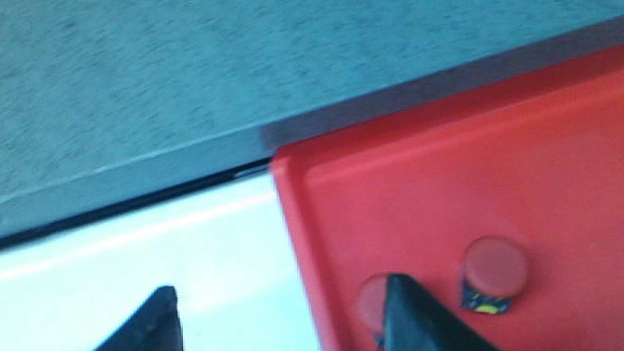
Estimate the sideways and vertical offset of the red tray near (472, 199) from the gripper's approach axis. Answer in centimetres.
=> 14.7cm right, then 9.1cm down
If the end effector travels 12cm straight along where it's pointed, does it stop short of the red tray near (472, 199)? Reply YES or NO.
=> YES
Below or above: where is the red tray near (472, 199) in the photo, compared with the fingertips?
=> above
